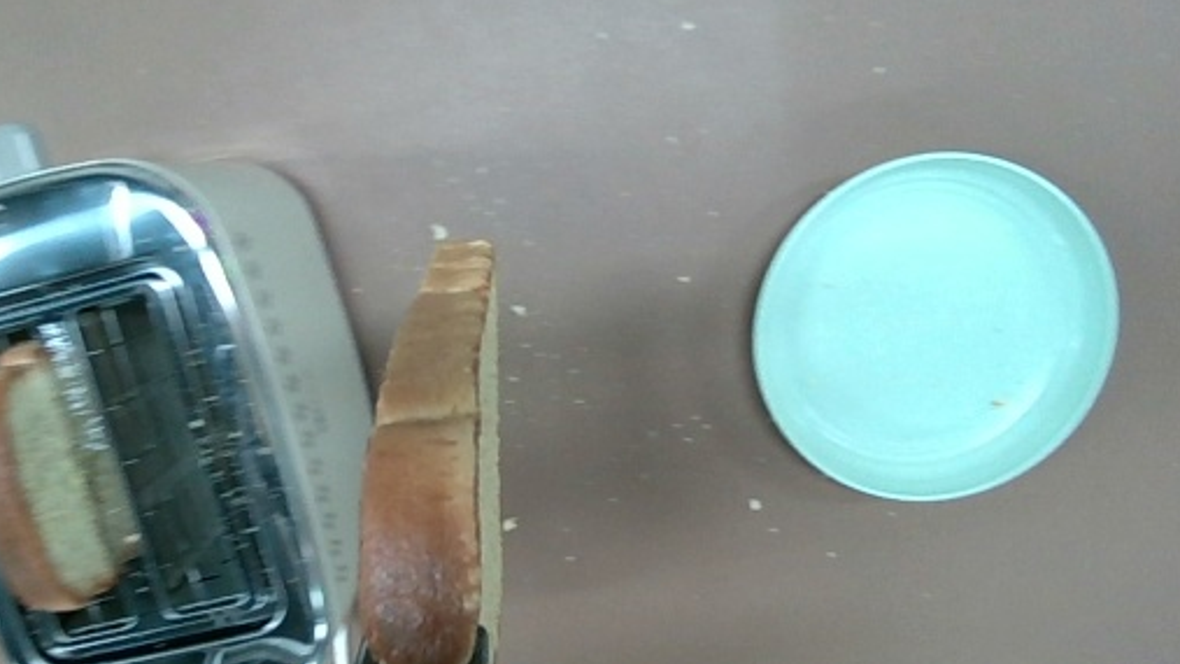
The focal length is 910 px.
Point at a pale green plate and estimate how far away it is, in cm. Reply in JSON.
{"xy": [936, 327], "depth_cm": 51.9}
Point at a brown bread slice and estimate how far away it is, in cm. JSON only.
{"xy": [429, 457], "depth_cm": 15.2}
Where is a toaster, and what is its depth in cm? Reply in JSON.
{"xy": [101, 443], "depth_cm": 37.7}
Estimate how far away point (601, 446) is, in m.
0.549
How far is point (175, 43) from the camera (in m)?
0.518
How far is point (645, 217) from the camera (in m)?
0.523
